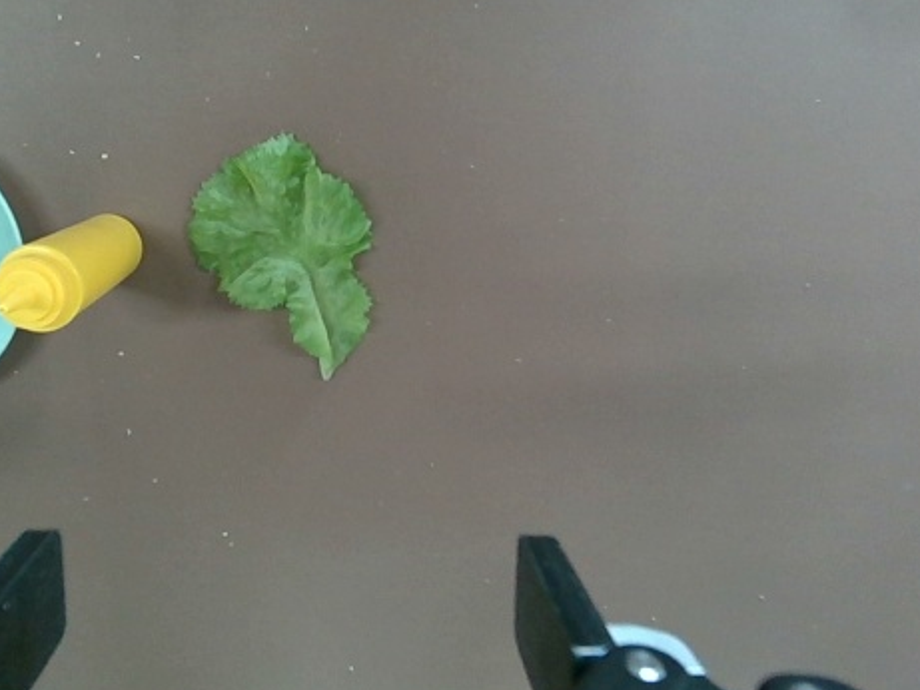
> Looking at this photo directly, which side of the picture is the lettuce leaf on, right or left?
left
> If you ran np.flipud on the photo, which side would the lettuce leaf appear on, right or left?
left
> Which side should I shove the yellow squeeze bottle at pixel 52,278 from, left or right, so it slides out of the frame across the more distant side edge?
left
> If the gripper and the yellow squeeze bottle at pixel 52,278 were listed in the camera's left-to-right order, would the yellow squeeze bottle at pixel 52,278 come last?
no
